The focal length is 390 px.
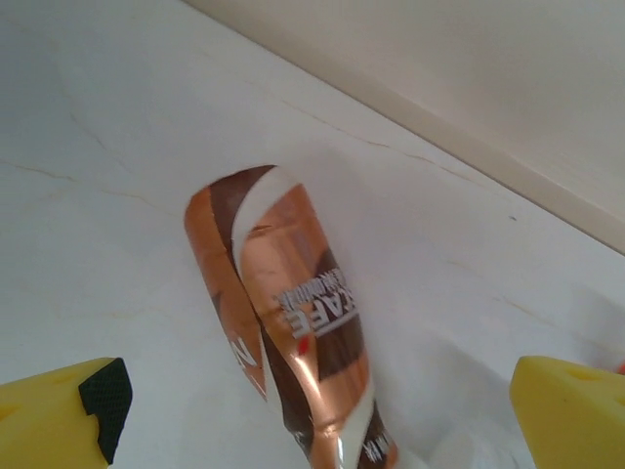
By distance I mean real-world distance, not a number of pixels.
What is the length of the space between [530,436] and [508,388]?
128 mm

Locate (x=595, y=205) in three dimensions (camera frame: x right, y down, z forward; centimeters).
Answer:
(17.1, -1.7, 23.1)

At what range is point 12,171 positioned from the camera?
219 millimetres

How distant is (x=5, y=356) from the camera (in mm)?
183

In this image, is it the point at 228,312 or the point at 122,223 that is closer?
the point at 228,312

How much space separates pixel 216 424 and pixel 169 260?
0.087 meters

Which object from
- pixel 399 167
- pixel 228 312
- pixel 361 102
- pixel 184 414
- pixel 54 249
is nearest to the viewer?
pixel 228 312

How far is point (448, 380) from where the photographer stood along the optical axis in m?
0.198

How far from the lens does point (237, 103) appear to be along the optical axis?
9.94 inches

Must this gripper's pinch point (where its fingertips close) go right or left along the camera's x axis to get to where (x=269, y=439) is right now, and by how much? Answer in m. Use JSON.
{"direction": "left", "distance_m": 0.022}

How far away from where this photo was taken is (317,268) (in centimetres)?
15.6

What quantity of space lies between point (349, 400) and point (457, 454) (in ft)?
0.261

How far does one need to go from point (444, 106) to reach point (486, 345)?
143 mm

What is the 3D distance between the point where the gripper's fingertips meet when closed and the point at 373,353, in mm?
114

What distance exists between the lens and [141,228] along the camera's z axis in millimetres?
213

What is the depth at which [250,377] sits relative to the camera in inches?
6.30

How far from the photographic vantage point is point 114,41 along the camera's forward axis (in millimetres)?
262

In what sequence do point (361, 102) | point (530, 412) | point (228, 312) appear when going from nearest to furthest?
point (530, 412), point (228, 312), point (361, 102)

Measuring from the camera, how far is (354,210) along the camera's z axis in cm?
23.0

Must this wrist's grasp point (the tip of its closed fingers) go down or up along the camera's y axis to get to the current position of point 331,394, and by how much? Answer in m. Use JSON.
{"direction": "down", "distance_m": 0.027}

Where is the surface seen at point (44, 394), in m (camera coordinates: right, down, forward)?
(-0.051, 0.030, 0.072)

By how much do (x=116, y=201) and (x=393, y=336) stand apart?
0.562 feet

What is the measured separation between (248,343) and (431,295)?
111 mm

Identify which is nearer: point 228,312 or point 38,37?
point 228,312

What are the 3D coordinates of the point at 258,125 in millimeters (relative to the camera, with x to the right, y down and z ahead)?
(-35, -70, 247)

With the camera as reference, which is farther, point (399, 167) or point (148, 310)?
point (399, 167)

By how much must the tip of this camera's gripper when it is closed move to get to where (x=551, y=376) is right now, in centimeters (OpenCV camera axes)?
(4.8, -0.5, -1.4)
